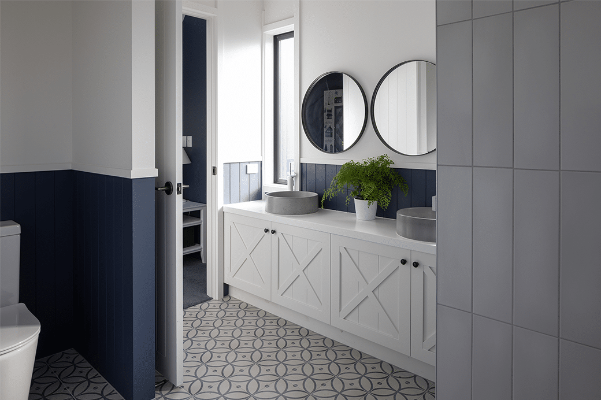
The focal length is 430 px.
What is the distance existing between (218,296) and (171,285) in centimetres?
132

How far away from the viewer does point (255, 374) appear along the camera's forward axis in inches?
93.9

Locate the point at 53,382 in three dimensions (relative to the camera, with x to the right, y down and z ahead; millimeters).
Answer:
(-1281, 946, 2252)

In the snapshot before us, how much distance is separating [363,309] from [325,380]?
45 centimetres

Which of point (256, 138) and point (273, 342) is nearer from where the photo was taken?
point (273, 342)

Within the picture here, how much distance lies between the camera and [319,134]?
325cm

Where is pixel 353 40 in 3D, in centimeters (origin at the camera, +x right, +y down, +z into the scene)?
(37, -110, 298)

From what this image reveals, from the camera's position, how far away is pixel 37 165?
241 cm

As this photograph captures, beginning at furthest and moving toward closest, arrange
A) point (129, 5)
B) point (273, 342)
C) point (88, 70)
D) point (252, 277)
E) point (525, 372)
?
point (252, 277)
point (273, 342)
point (88, 70)
point (129, 5)
point (525, 372)

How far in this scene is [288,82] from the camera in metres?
3.63

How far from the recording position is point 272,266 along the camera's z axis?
3.07m

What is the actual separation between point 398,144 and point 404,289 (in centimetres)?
95

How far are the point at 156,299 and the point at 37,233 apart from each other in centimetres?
79

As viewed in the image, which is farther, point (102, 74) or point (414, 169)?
point (414, 169)

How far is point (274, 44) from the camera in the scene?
3.68 meters

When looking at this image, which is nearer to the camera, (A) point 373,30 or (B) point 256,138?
(A) point 373,30

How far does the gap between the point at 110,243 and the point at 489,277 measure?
1811 millimetres

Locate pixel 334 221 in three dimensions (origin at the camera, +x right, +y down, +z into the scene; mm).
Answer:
(220, 139, 2783)

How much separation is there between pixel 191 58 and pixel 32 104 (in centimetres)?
233

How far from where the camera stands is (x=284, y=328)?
2.98 metres

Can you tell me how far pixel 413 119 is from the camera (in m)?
2.68

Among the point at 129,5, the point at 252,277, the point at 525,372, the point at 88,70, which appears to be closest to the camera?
the point at 525,372

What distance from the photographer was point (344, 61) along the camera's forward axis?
10.0 ft
